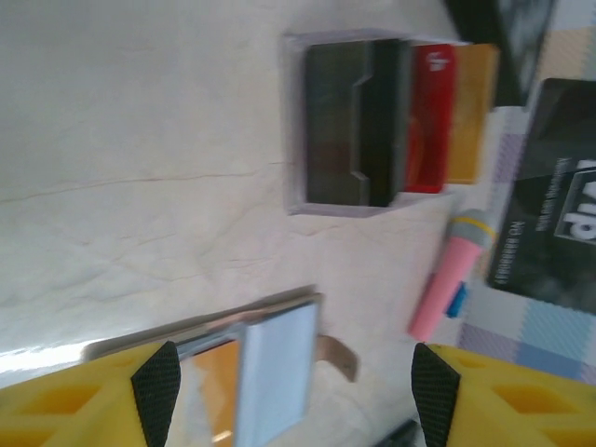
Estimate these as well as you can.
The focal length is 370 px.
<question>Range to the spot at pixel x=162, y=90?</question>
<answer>It's roughly 16.1 cm from the lens.</answer>
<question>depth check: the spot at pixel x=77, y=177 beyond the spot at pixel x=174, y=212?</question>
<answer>No</answer>
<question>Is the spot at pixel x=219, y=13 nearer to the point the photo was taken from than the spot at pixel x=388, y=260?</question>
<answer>Yes</answer>
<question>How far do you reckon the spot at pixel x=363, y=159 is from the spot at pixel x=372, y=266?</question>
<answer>The distance is about 14.9 cm.</answer>
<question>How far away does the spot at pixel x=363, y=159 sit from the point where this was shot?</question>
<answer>Somewhere near 21.0 cm.</answer>
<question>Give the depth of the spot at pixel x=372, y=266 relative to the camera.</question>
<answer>Roughly 33.4 cm.</answer>
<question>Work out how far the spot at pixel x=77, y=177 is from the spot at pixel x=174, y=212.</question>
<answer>I'd say 4.5 cm.</answer>
